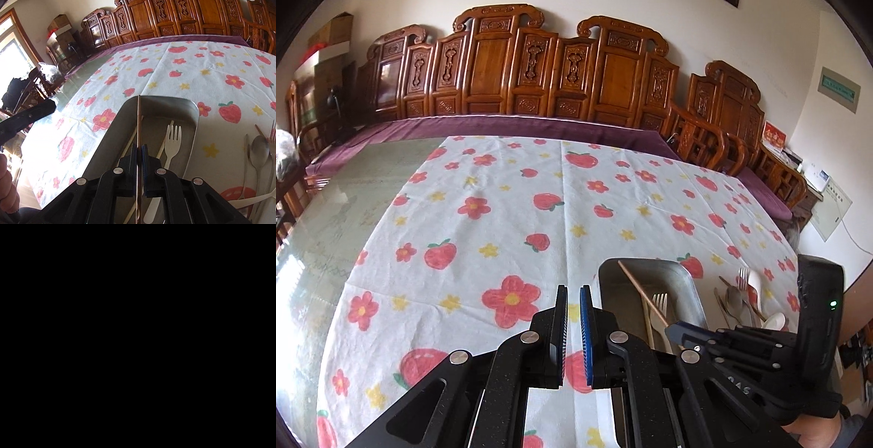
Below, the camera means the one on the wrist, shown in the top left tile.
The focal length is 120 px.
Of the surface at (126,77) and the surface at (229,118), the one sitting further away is the surface at (126,77).
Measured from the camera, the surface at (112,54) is 67 cm away.
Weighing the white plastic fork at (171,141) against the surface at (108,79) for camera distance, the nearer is the white plastic fork at (171,141).
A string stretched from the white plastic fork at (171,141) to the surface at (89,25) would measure 187 cm.
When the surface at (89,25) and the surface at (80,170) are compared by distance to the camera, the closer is the surface at (80,170).
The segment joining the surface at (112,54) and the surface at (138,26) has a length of 71 cm.
